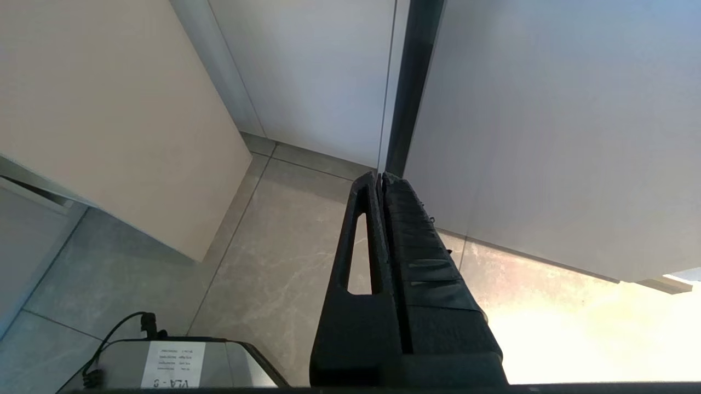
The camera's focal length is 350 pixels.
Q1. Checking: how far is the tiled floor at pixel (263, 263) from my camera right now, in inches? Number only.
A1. 35.7

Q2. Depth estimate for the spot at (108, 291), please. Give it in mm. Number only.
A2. 895

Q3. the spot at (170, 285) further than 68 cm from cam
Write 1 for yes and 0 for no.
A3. 1

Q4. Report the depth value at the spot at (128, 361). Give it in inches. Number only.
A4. 22.7

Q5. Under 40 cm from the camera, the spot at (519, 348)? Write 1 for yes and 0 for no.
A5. 0

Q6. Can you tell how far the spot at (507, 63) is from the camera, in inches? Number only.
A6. 16.1

